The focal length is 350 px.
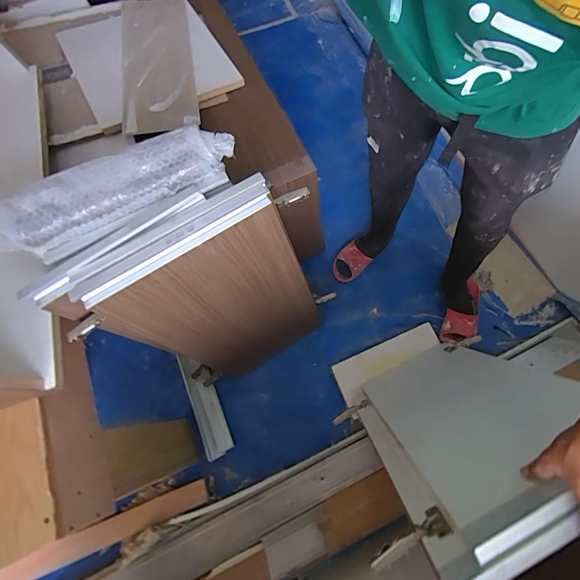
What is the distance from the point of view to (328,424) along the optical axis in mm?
1174

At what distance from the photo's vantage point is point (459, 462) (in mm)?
969

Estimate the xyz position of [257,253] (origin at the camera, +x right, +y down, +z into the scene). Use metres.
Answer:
(-0.061, -0.079, 0.730)

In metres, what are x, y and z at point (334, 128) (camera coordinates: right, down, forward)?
(0.199, -0.714, 1.475)

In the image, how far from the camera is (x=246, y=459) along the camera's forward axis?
118.1 centimetres

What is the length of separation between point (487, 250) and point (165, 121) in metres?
0.944

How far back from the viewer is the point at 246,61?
3.256ft

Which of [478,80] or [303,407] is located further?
[303,407]

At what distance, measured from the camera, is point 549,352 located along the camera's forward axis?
1.037 m

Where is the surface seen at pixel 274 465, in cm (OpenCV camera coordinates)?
(-3.8, 53.8, 116.5)

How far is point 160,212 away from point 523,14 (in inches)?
21.37

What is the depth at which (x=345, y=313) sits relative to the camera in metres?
1.273

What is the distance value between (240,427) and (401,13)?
3.871ft

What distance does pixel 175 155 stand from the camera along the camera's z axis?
600 millimetres

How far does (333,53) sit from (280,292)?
139.8 cm

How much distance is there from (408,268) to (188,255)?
89.7 centimetres

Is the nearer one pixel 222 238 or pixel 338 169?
pixel 222 238

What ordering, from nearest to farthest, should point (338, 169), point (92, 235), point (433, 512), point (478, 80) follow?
1. point (478, 80)
2. point (433, 512)
3. point (92, 235)
4. point (338, 169)

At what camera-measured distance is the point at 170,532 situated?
1.106m

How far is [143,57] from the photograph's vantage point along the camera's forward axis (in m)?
0.986

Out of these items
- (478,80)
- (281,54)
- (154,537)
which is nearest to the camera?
(478,80)

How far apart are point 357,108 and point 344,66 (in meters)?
0.290
